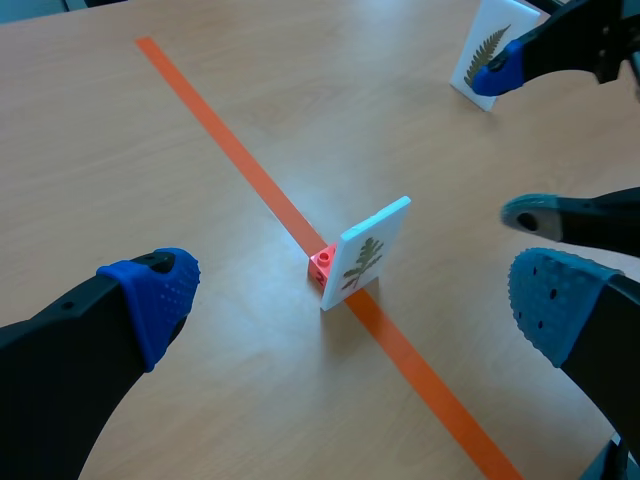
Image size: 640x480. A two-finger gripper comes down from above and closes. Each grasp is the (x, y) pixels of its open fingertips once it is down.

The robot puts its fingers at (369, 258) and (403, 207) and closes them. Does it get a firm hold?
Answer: No

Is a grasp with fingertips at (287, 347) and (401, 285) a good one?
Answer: No

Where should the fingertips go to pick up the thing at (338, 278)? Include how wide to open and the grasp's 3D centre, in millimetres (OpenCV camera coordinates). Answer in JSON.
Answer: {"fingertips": [[320, 276], [410, 219]], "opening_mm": 78, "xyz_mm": [29, -1, 258]}

